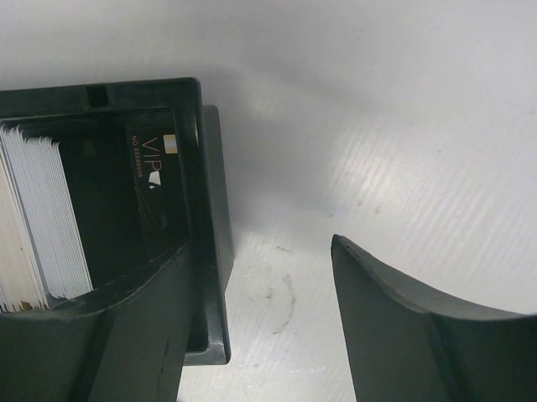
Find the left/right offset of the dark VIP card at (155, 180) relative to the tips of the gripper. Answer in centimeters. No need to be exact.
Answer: 5 cm left
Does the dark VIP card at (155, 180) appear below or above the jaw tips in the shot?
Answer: above
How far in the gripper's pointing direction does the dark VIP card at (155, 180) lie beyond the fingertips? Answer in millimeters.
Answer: 17 mm
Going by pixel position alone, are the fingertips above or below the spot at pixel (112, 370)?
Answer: above
